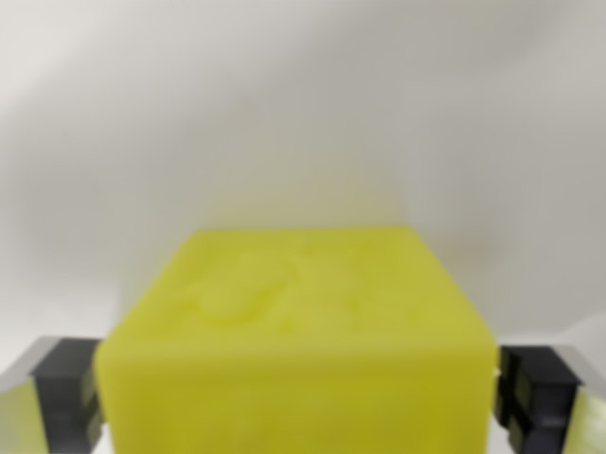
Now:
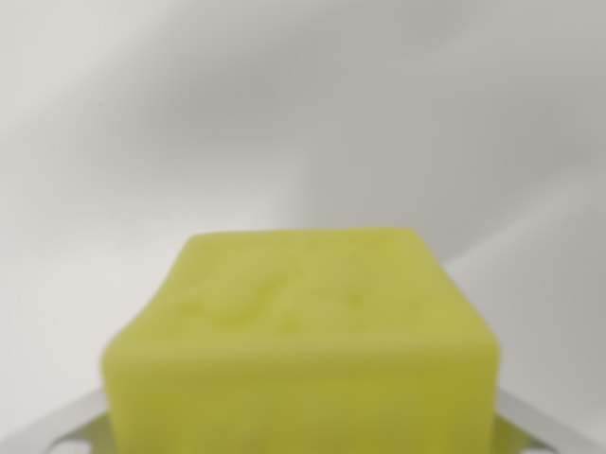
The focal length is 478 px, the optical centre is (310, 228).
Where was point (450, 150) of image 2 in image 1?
[511, 182]
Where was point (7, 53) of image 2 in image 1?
out of view
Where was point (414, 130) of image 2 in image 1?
[460, 152]
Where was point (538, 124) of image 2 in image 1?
out of view
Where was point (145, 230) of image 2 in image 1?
[71, 292]
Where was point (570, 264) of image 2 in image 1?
out of view
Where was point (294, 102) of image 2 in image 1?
[284, 112]
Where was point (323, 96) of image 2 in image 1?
[326, 103]
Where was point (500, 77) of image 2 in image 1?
[590, 75]
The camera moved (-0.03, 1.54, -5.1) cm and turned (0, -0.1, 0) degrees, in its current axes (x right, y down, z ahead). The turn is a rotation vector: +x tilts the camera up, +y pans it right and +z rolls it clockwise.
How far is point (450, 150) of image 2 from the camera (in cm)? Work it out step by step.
In image 1: (511, 182)
Lens distortion: small
Corrected for the turn = (511, 182) rotated by (0, 0.1, 0) degrees = (512, 182)
Shift in x = 512 − 450 = 62 px
Pixels from centre = 512 − 310 = 202 px
Depth = (focal length × move right − pixels from centre × move ahead) ÷ shift = (478 × (-0.03) − 202 × (-5.1)) ÷ 62 = (-14.34 − (-1030.2)) ÷ 62 = 1015.86 ÷ 62 = 16.4 cm
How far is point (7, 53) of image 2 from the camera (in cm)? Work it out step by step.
In image 1: out of view, so can't triangulate
Estimated depth ≈ 15.5 cm
